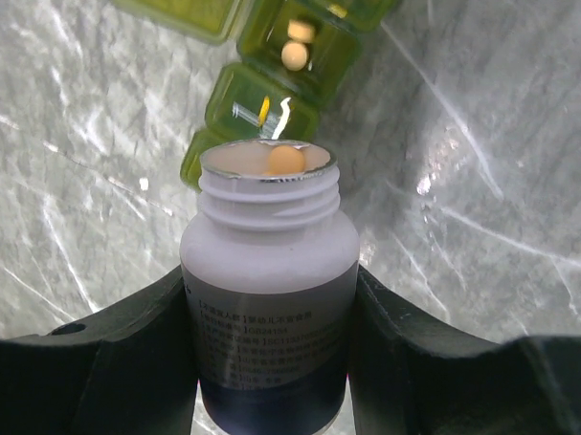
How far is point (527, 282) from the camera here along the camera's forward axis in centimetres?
17.5

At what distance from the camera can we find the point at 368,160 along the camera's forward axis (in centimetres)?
16.5

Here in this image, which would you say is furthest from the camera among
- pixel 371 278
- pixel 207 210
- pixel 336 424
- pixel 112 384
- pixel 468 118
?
pixel 336 424

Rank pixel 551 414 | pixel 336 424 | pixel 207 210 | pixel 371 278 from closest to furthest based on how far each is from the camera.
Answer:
pixel 551 414 < pixel 207 210 < pixel 371 278 < pixel 336 424

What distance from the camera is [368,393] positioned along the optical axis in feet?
0.31

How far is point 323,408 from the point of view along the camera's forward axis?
0.11 meters

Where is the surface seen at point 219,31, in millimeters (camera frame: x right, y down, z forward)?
(-25, -66, 131)

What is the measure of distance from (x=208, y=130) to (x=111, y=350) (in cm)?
10.3

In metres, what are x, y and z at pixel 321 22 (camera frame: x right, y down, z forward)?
(0.011, -0.069, 0.131)

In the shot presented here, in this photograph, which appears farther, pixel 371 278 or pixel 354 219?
pixel 354 219

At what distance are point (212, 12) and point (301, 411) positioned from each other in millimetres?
129

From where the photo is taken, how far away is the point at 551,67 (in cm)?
13.2

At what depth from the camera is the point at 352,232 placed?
102 millimetres

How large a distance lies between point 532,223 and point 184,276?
0.484 feet

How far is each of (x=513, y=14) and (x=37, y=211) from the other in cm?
26.4

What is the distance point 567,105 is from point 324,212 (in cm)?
11.2

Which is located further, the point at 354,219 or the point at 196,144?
the point at 354,219

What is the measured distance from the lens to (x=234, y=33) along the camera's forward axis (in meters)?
0.13

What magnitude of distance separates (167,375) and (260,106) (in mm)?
96

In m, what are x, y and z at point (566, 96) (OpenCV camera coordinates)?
(0.101, -0.045, 0.135)

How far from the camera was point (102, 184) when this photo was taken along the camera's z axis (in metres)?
0.21

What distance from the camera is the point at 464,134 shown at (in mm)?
150
